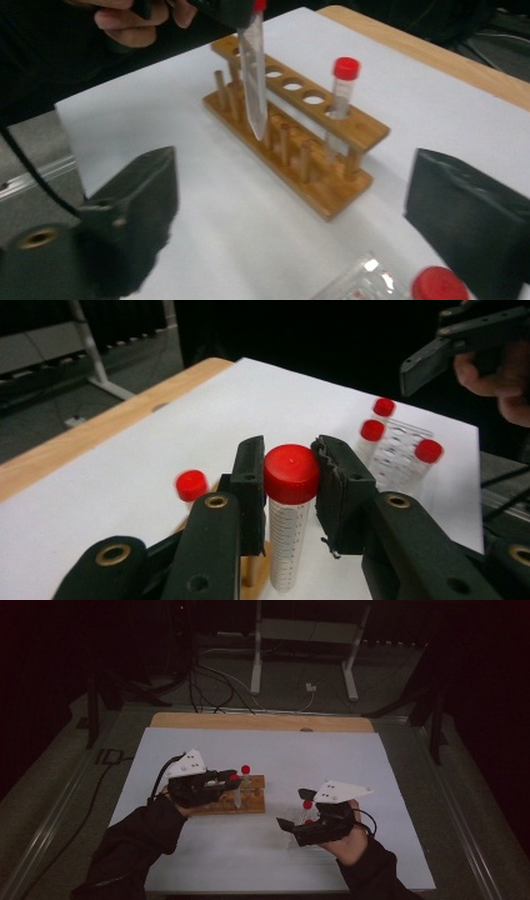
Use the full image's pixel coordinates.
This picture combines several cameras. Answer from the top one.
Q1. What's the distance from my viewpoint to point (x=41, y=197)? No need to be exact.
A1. Relative to the camera, point (x=41, y=197) sits at a depth of 114cm.

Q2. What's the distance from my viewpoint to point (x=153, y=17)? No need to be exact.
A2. Relative to the camera, point (x=153, y=17) sits at a depth of 21cm.

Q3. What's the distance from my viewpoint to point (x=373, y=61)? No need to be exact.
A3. Relative to the camera, point (x=373, y=61) sits at a depth of 46cm.

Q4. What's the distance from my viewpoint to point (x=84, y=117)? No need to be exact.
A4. Relative to the camera, point (x=84, y=117) sits at a depth of 41cm.

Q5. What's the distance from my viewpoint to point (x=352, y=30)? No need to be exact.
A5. Relative to the camera, point (x=352, y=30) sits at a depth of 57cm.

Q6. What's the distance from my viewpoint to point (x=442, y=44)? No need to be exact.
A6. Relative to the camera, point (x=442, y=44) sits at a depth of 151cm.

